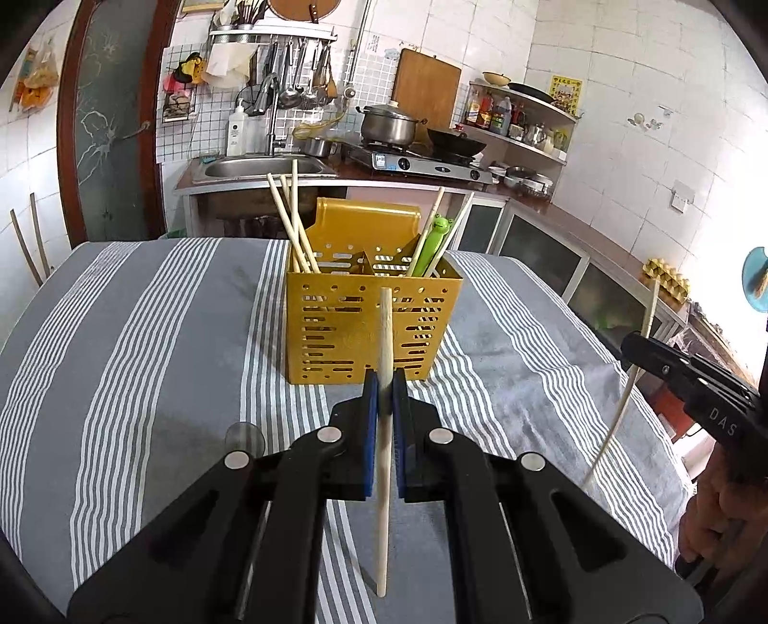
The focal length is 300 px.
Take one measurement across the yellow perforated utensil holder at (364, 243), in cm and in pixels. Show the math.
Actual size ≈ 14.9 cm
Opposite edges: (286, 290), (459, 290)
Size in the image = 459 - 286 = 173 px
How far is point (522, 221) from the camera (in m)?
1.380
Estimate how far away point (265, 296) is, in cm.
37.9
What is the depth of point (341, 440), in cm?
7.7
